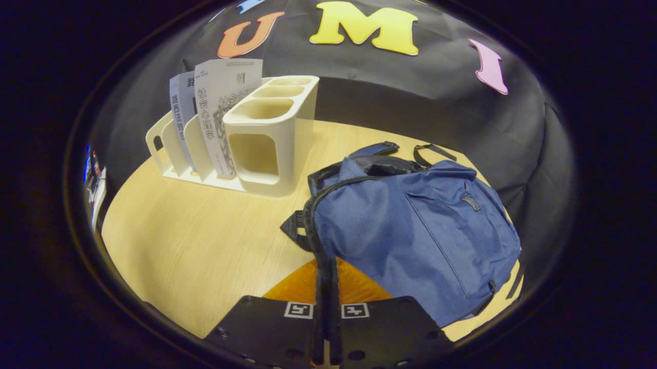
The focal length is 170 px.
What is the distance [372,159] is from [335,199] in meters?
0.143

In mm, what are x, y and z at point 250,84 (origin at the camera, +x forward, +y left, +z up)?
(257, 162, 285)

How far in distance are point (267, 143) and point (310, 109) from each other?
0.137 meters

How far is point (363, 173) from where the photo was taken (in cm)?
29.6

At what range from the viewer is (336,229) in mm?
228

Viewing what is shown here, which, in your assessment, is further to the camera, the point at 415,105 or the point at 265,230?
the point at 415,105

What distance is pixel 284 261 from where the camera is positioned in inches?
8.53

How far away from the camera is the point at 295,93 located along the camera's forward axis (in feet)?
0.961

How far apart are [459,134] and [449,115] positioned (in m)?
0.105

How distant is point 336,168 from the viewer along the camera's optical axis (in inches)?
12.47

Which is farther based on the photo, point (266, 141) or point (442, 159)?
point (442, 159)

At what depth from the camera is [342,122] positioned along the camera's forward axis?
1.961ft

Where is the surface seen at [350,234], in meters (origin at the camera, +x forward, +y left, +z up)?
(0.223, -0.034, -0.053)

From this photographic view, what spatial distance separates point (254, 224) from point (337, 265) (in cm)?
17.8

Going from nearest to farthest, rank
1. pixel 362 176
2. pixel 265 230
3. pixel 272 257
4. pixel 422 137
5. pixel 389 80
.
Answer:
pixel 272 257 → pixel 265 230 → pixel 362 176 → pixel 389 80 → pixel 422 137

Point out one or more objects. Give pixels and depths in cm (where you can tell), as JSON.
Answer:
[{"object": "dark-blue fabric schoolbag", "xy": [421, 231]}, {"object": "pale wooden bench", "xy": [205, 246], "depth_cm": 21.8}, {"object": "cream plastic bookshelf", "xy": [262, 148], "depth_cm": 26.7}]

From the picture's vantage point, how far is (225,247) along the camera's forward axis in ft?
0.723

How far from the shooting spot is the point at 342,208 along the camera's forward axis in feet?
0.807
